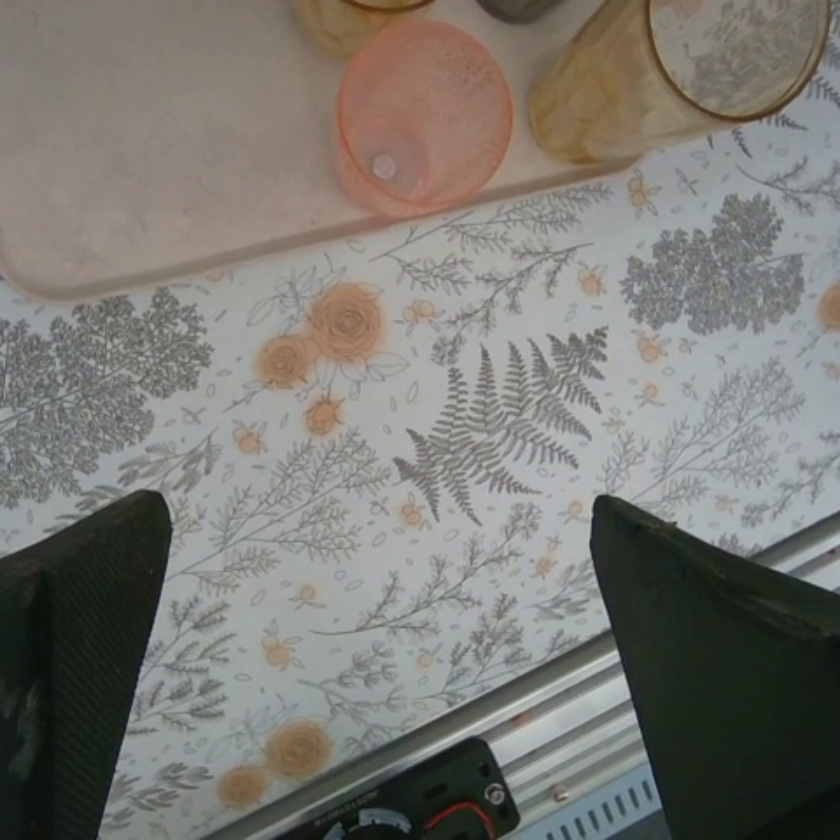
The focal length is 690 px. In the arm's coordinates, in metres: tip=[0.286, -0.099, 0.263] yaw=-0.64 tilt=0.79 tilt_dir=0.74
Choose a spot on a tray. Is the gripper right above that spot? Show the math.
Tray: at (151, 158)
Going straight down, the gripper lands at: (303, 411)
Error right in the image ≈ -0.080 m
Error up in the image ≈ 0.139 m
Image right, in the arm's axes = (cos(yaw), sin(yaw)) = (cos(-0.64), sin(-0.64)) = (0.802, -0.597)
Image up, in the arm's axes = (-sin(yaw), cos(yaw)) = (0.597, 0.802)
Move = error right * image right + error up * image up = -0.080 * (0.802, -0.597) + 0.139 * (0.597, 0.802) = (0.019, 0.159) m
Goal = tip + move = (0.286, -0.099) + (0.019, 0.159) = (0.305, 0.060) m
Length of the move = sqrt(0.019^2 + 0.159^2) = 0.160 m
Lined up (within 0.02 m)? 0.160 >= 0.02, so no
